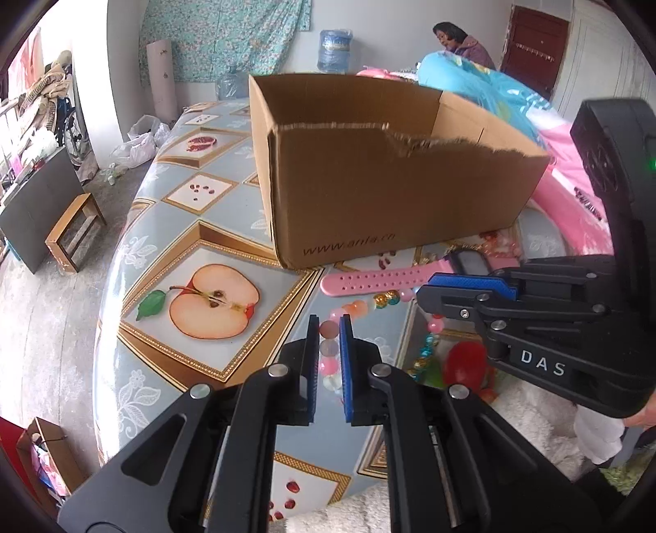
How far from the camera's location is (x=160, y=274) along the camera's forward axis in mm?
158

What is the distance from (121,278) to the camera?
15.0cm

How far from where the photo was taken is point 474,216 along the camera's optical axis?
20.6 centimetres

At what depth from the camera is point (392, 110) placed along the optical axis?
0.332 meters

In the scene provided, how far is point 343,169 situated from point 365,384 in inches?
4.10

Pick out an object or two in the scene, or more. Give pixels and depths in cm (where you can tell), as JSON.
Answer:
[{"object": "tablecloth", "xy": [172, 213], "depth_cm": 20.1}, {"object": "bead necklace", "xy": [328, 350]}]

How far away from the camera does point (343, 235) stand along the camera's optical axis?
0.556ft

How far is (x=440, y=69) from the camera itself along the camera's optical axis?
44.4cm

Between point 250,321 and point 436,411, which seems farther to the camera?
point 250,321

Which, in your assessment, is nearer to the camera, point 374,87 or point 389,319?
point 389,319

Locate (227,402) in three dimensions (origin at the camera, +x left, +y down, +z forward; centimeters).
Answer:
(3.0, 4.2, 6.2)

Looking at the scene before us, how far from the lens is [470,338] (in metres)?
0.151

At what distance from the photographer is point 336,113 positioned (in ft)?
1.023

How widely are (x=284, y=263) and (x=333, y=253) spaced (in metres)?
0.035

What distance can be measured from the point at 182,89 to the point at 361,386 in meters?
2.277

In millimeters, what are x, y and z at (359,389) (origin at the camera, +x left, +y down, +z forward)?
(-9, 37, 66)

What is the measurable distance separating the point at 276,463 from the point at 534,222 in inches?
14.77
